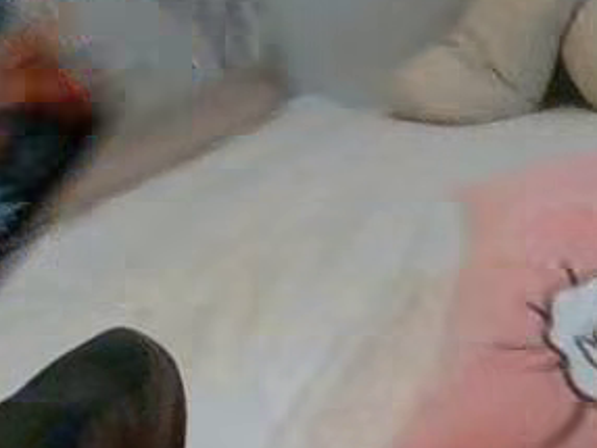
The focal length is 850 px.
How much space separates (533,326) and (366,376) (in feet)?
0.753

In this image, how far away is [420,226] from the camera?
33.16 inches

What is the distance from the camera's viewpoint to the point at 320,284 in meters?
0.735

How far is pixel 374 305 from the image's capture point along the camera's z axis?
0.678 metres

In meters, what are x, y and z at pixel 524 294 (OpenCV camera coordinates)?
(0.101, 0.032, 0.371)

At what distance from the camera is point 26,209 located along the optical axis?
11.16 inches

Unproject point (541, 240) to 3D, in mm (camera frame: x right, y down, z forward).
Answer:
(120, 9, 412)

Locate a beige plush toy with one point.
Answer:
(550, 11)

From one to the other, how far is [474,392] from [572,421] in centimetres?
4.1

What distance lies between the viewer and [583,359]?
12.86 inches

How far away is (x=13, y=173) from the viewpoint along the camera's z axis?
281mm

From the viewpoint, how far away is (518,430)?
30.6cm

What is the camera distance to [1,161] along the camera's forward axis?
27.9cm

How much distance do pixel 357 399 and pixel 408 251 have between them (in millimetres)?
270
